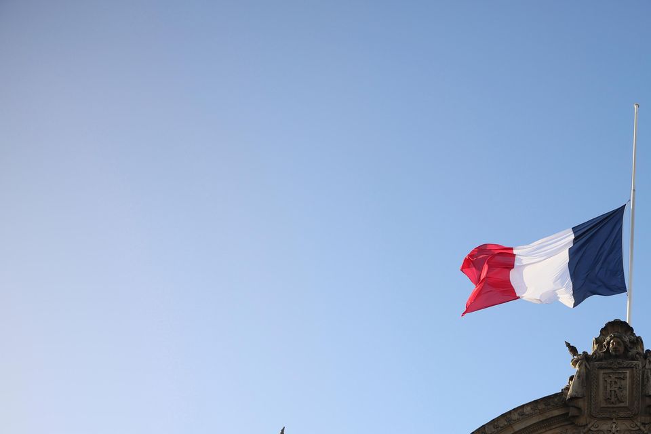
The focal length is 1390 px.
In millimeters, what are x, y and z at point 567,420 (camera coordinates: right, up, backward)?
(5765, -4859, -33062)

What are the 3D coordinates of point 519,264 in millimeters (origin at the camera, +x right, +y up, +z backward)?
(4987, -1227, -35594)

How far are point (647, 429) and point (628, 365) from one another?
1.57 meters

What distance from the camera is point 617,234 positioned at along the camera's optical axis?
3506 centimetres

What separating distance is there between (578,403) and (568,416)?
0.40 meters

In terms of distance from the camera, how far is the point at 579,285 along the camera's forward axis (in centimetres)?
3441

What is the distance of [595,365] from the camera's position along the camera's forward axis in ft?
108

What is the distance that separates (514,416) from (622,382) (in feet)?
8.78

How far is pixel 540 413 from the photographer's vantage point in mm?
33125

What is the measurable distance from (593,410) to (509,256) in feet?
16.2

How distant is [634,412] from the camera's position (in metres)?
32.5

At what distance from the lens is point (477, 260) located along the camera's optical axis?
36.1 metres

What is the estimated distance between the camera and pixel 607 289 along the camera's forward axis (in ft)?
112

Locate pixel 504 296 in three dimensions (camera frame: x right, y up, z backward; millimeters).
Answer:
(4539, -2007, -35219)

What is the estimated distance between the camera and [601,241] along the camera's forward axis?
115 ft

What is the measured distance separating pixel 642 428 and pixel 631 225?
563cm

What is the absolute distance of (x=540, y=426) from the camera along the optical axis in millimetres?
33094

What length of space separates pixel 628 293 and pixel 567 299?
4.98 feet
